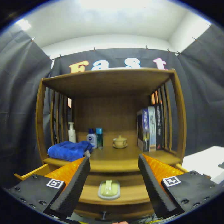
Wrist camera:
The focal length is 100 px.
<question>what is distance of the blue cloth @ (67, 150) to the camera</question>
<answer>35.7 centimetres or so.</answer>
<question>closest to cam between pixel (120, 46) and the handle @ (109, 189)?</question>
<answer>The handle @ (109, 189), it seems.</answer>
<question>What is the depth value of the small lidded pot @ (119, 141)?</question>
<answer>That's 55.2 centimetres.</answer>
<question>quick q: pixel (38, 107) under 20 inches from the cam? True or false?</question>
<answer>true</answer>
